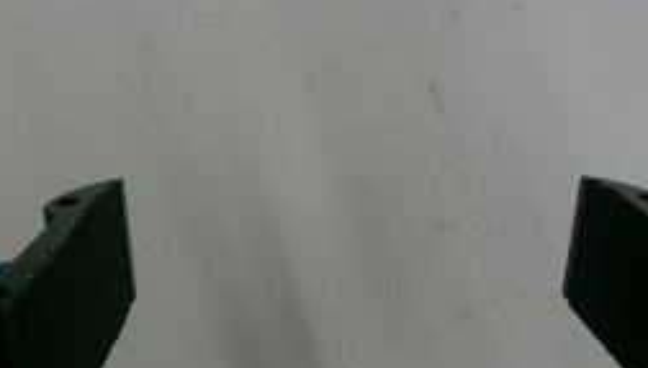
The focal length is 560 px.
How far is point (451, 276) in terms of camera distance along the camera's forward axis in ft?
0.572

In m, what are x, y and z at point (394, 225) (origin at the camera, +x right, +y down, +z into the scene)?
(0.022, 0.013, 0.176)

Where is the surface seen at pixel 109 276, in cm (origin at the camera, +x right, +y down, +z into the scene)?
(-3.6, 1.6, 9.2)

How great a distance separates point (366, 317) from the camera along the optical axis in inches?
6.68

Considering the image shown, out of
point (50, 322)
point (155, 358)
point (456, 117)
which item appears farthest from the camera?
point (456, 117)

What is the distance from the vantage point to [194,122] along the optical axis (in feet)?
0.577

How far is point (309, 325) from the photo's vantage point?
6.60 inches

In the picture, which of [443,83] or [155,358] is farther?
[443,83]

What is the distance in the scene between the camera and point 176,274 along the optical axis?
0.167m

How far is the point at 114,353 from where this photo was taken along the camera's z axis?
0.529ft

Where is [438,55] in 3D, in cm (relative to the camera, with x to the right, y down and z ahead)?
(3.8, -4.3, 18.8)

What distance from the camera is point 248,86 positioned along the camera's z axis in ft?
0.589

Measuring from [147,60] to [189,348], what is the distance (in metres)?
0.092

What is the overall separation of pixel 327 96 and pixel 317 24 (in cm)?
2.5

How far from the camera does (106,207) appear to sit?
9.3 centimetres

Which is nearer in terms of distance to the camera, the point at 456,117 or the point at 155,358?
the point at 155,358

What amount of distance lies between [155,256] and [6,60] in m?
0.081

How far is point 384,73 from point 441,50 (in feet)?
0.069

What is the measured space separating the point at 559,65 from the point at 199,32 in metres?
0.120

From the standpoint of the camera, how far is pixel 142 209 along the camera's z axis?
170 millimetres

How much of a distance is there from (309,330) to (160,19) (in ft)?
0.364

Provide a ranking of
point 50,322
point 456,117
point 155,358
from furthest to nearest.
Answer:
1. point 456,117
2. point 155,358
3. point 50,322

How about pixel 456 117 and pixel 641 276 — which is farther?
pixel 456 117
